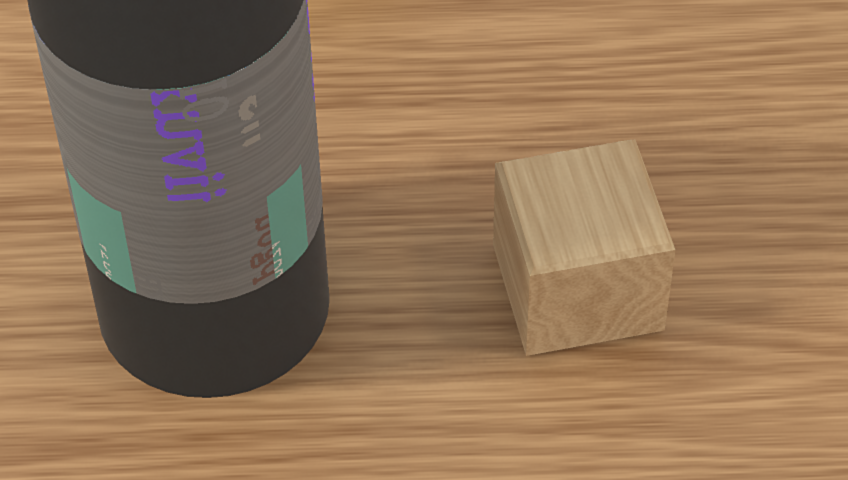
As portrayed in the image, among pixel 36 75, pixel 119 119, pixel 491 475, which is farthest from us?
pixel 36 75

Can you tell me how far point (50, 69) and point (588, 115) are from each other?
0.183 metres

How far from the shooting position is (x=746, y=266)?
0.561 meters

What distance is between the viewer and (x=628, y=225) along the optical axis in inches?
20.59

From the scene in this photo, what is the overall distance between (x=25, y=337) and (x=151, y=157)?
105mm

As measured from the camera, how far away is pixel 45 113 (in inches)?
23.46

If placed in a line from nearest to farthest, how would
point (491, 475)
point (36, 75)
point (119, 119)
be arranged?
point (119, 119) < point (491, 475) < point (36, 75)

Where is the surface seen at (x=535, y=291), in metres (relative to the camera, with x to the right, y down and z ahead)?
(0.027, 0.013, 0.521)

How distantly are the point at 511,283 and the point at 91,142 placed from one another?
126 millimetres

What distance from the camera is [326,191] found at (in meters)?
0.578

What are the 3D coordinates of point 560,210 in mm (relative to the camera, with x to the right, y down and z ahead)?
(33, -7, 526)

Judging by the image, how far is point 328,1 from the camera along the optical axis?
621 mm

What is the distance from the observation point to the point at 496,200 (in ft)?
1.790

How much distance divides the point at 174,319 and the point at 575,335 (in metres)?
0.102

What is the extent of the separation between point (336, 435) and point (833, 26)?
195mm

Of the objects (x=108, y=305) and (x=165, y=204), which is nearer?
(x=165, y=204)

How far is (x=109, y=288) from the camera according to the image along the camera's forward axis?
51.5 centimetres

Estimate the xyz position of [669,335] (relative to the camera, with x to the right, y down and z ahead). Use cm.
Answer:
(6.3, 2.4, 54.7)

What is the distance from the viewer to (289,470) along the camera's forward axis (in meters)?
0.524

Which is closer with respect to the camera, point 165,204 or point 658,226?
point 165,204

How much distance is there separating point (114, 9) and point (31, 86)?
18.0cm

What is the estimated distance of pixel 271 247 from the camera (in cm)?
50.0
